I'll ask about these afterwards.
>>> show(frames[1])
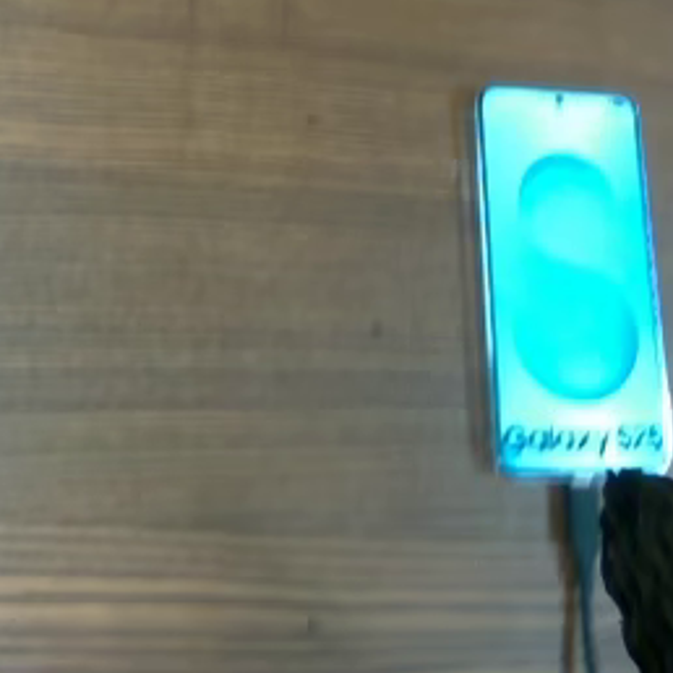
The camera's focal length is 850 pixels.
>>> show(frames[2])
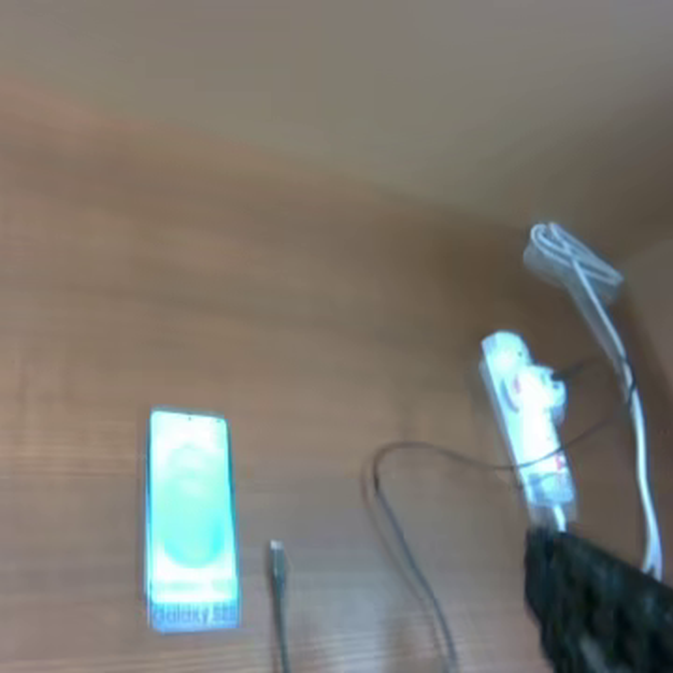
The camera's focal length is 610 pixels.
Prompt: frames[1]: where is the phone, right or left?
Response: right

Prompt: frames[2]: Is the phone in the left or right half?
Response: left

